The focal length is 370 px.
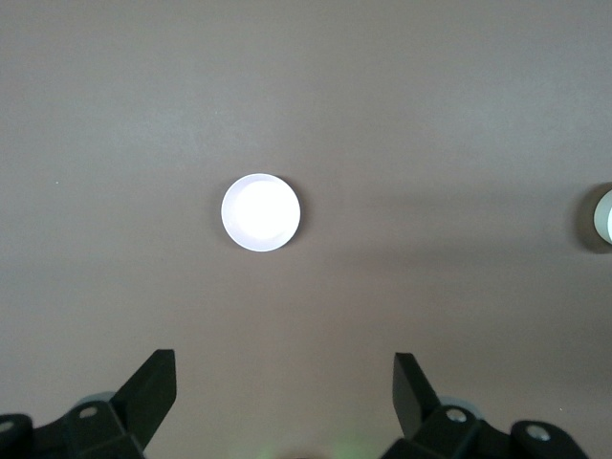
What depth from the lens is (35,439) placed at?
100 millimetres

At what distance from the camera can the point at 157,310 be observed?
63.4cm

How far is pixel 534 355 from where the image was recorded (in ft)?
2.122

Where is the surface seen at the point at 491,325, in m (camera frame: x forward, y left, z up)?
(0.637, -0.315, -0.159)

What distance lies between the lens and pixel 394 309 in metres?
0.632

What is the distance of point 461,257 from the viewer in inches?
24.25

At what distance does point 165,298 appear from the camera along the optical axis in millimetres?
630

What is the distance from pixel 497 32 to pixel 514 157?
19.0 cm

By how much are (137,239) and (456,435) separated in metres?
0.611

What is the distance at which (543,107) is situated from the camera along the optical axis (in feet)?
1.877

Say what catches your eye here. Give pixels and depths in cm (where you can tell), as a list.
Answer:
- pink bowl [260,212]: 60.0 cm
- white bowl [601,218]

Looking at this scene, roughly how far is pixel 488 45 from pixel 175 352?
2.338 feet

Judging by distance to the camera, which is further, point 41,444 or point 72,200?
point 72,200

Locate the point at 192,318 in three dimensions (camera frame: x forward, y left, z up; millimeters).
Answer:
(637, 200, -147)

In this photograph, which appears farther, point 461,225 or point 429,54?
point 461,225

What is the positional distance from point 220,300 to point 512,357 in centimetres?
51.9

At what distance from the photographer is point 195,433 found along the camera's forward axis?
678 mm

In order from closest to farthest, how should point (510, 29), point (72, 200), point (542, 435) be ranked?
1. point (542, 435)
2. point (510, 29)
3. point (72, 200)
